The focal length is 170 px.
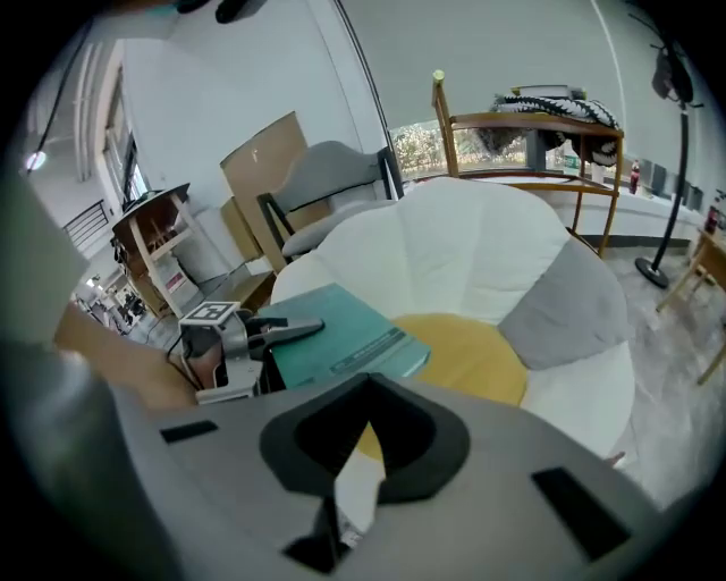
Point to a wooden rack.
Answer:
(533, 126)

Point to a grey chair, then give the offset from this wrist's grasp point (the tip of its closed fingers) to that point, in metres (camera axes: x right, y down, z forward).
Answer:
(330,171), offset (-0.171, -0.650, 0.635)

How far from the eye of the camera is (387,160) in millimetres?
554

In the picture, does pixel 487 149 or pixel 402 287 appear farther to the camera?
pixel 487 149

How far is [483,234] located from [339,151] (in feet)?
2.490

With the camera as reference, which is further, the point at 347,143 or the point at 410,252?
the point at 347,143

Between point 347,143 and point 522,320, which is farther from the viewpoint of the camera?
point 347,143

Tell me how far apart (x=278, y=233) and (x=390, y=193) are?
1.657 ft

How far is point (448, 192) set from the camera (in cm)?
40.9

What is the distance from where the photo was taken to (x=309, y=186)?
2.437 ft

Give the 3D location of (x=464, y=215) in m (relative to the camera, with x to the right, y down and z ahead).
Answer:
(0.258, -0.202, 0.393)

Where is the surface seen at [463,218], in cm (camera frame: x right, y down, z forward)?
(25.5, -19.2, 39.5)

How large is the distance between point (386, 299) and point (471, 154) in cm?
107.5

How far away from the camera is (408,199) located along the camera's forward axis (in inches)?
17.61

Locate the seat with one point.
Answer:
[454, 251]

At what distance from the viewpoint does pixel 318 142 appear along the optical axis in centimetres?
70.7

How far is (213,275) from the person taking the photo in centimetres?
128.5

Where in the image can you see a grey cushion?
(562, 308)

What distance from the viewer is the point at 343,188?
0.799 m

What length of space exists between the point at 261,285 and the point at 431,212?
3.615 feet

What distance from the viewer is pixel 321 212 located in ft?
3.068

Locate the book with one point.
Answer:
[342, 335]
